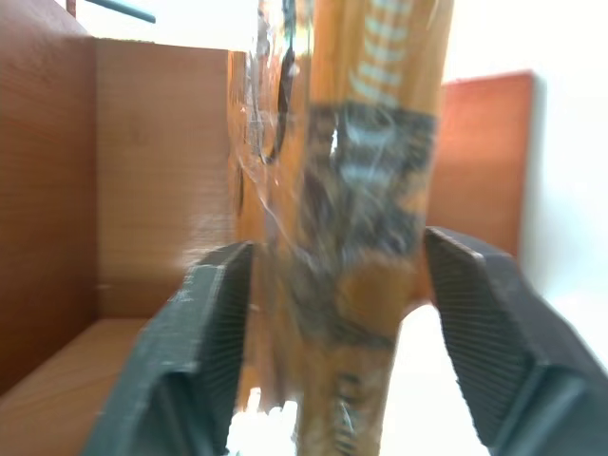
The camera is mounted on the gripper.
Operator: what is distance of the point at 363,411 to the camera
Report lengths in cm. Number only.
Robot: 8.3
Operator: I want to know how far the point at 471,338 is from the camera. Report lengths in cm. Number only.
Robot: 7.4
Operator: Estimate the distance that separates the point at 471,338 and the point at 319,298. Report lengths in cm. Number only.
Robot: 3.1
